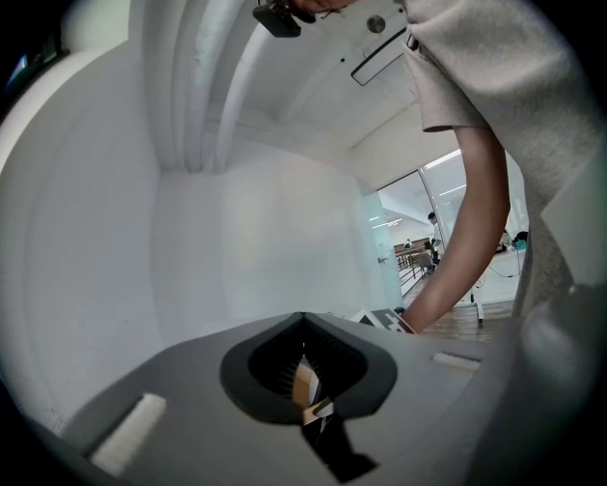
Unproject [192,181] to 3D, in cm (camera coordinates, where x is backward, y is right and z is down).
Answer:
(-88.8, -83.3, -46.3)

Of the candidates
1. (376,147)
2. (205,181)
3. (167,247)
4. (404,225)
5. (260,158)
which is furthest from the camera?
(404,225)

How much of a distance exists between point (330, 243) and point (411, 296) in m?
2.549

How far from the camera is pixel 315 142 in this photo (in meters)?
1.867

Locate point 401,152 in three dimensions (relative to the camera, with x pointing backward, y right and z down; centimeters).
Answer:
(-189.2, 162.1, -149.4)

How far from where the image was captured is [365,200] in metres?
2.093

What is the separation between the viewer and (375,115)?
1.745 m

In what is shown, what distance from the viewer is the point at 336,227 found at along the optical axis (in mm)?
1586

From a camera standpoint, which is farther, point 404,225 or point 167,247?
point 404,225

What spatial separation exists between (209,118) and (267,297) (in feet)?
5.919

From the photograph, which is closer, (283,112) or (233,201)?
(233,201)

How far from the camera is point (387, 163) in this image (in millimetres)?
2116

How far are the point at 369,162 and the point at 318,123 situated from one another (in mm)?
1133

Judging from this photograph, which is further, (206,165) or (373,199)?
(373,199)

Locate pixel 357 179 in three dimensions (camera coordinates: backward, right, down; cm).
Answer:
(-213.7, 86.4, -102.0)

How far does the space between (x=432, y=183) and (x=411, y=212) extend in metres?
1.865

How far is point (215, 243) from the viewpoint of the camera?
3.011 ft

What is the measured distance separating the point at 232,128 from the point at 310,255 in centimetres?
113.7

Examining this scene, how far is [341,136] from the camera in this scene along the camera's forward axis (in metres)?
2.178

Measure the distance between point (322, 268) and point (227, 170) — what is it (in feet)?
3.985

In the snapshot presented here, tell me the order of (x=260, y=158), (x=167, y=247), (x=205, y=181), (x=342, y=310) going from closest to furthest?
(x=342, y=310)
(x=167, y=247)
(x=205, y=181)
(x=260, y=158)

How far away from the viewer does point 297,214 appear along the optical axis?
4.389 feet

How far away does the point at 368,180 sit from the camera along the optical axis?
2.367 m
